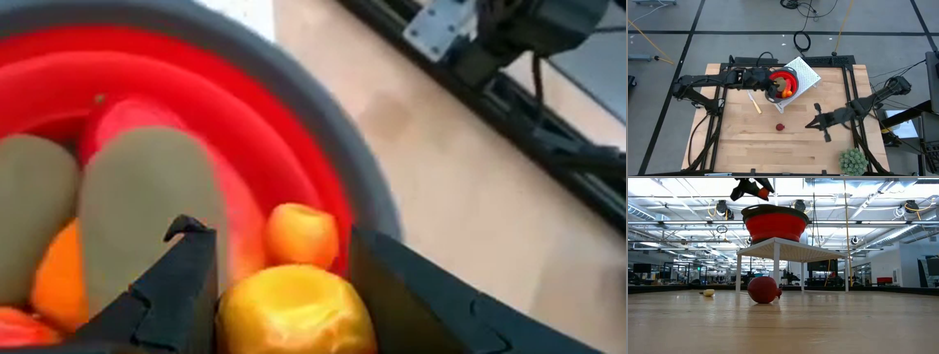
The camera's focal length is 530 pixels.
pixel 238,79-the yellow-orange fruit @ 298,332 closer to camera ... the yellow-orange fruit @ 298,332
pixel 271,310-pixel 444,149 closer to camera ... pixel 271,310
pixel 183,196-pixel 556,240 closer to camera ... pixel 183,196
